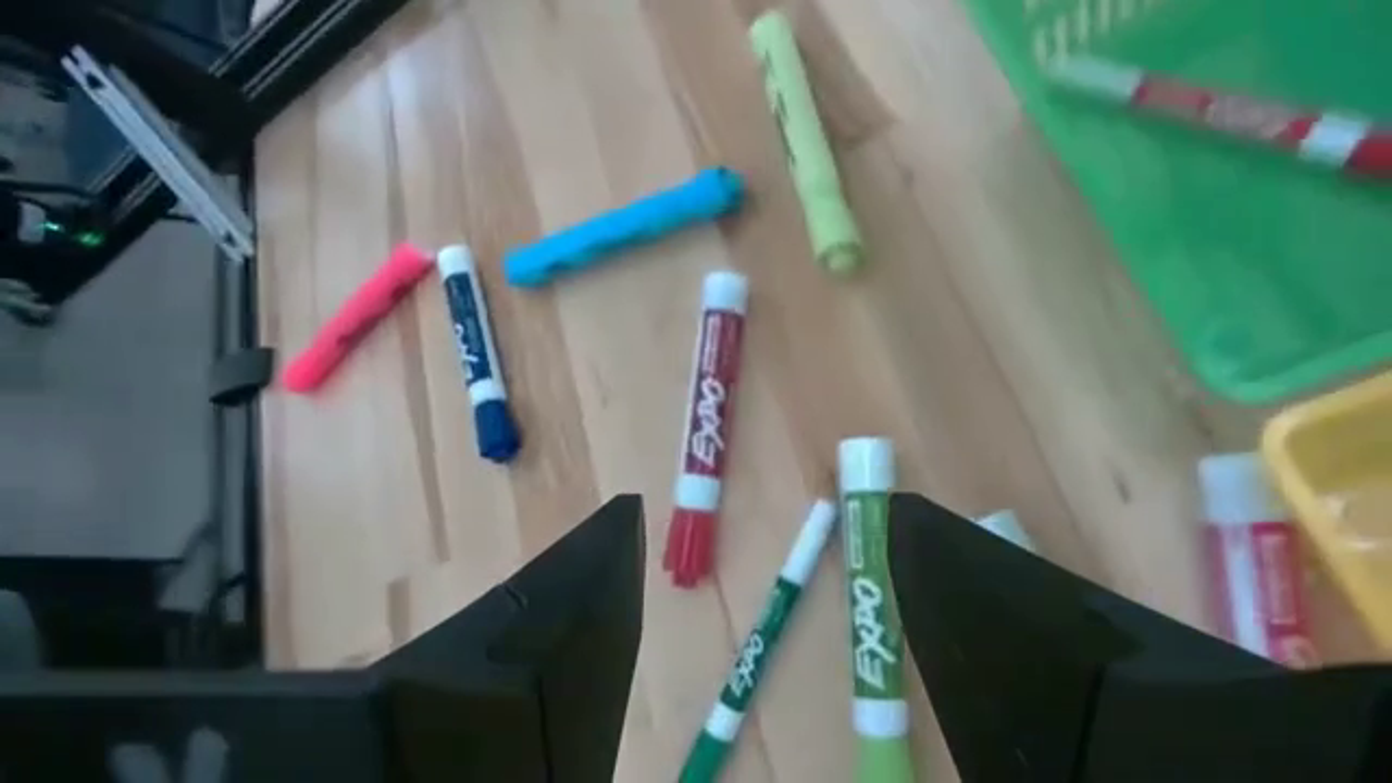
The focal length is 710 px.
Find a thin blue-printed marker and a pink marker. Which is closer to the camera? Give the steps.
Thin blue-printed marker: pixel (501, 442), depth ~ 31.5 cm
Pink marker: pixel (688, 557), depth ~ 25.7 cm
Depths: 25.7 < 31.5
Closer: pink marker
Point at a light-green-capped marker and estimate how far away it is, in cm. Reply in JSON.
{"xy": [834, 231], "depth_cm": 25.9}
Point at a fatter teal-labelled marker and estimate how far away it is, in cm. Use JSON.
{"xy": [866, 453], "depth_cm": 23.3}
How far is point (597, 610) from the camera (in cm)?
7.5
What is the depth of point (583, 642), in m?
0.071
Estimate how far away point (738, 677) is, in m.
0.244
